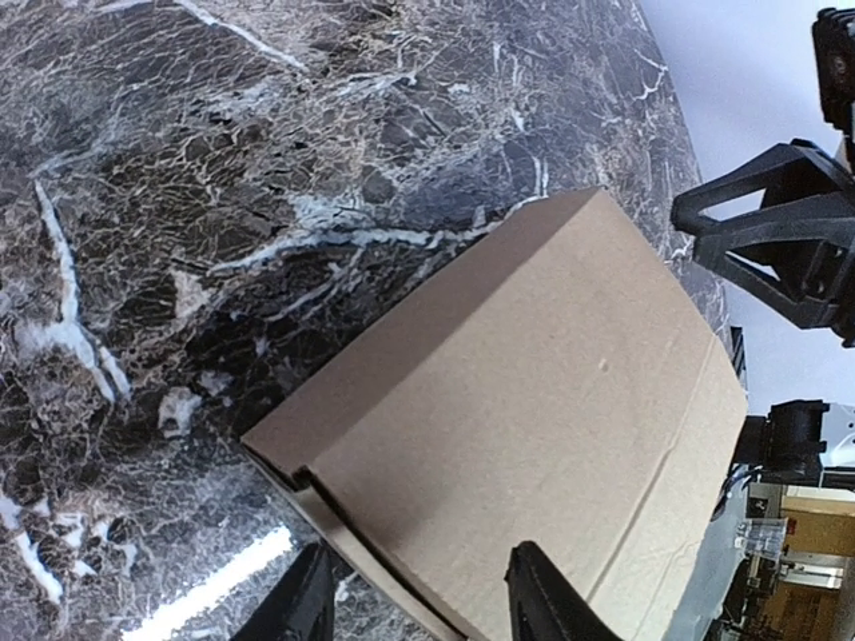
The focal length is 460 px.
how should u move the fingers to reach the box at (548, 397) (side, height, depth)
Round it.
4 cm to the right, 1 cm up, 5 cm forward
